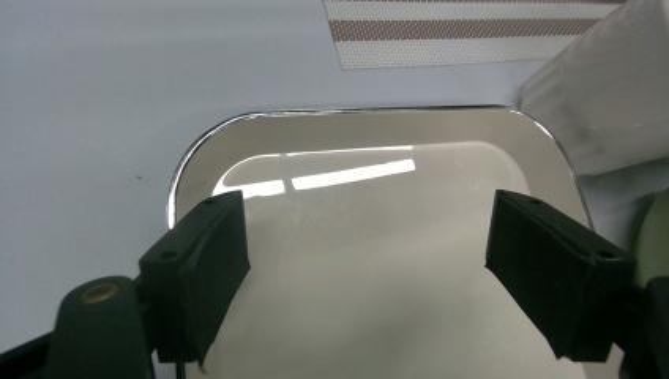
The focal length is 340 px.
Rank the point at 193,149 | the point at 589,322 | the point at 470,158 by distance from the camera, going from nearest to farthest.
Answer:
the point at 589,322, the point at 193,149, the point at 470,158

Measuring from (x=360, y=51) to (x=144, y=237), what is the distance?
0.119 meters

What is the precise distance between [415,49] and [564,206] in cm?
9.7

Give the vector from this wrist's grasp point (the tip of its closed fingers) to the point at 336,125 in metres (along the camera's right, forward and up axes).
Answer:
(-0.009, 0.010, 0.031)

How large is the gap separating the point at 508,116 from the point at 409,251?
6.9 cm

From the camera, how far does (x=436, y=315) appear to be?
134 mm

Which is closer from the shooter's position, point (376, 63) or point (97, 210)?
point (97, 210)

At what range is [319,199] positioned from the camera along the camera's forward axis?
133mm

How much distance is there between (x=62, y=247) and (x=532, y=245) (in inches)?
5.42

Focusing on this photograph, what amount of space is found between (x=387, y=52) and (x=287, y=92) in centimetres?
5.4

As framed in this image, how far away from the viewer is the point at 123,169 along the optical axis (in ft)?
0.393

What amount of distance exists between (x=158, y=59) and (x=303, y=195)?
7.8 cm

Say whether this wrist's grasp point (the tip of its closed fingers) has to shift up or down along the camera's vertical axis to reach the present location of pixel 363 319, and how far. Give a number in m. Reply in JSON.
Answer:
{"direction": "down", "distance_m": 0.040}

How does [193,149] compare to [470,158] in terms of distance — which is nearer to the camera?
[193,149]

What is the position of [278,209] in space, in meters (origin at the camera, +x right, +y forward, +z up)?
(-0.021, 0.128, -0.007)

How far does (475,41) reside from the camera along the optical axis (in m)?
0.178

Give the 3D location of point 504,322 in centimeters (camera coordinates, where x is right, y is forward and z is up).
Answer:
(6.9, 14.0, -5.5)

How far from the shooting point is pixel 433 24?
0.174 meters

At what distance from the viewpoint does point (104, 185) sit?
0.383 feet

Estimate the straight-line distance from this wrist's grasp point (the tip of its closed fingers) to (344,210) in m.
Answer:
0.022

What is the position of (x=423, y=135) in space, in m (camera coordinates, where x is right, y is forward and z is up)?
(0.037, 0.142, 0.023)

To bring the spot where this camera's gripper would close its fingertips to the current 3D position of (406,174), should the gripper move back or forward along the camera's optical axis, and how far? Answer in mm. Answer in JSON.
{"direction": "forward", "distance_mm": 31}

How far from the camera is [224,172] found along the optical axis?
0.125 metres

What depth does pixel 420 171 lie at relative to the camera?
147 millimetres

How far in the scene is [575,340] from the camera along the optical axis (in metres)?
0.069

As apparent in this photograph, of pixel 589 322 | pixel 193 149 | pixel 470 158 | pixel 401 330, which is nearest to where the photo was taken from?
pixel 589 322

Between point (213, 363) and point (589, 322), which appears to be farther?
point (213, 363)
